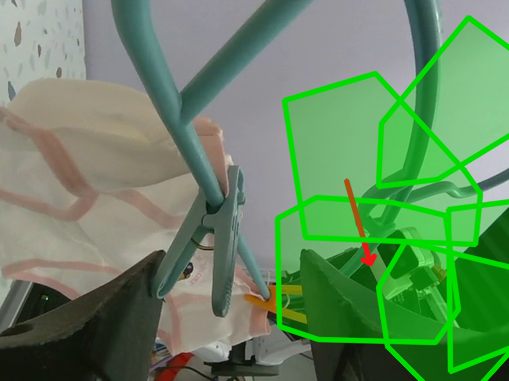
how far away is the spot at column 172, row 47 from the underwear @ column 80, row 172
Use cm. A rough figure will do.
About 43 centimetres apart.
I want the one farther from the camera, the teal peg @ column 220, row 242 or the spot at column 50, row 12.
The spot at column 50, row 12 sits farther back.
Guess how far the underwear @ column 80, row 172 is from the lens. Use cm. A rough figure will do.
It's 17 centimetres away.
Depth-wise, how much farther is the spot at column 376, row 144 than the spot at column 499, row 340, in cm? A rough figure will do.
by 64 centimetres
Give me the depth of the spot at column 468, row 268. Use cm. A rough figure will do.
The spot at column 468, row 268 sits about 243 centimetres away.
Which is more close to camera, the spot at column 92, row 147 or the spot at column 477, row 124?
I'd say the spot at column 92, row 147.
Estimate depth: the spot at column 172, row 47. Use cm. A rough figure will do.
Close to 54 centimetres.
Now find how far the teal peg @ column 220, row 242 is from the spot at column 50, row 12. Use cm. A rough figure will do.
Roughly 39 centimetres.
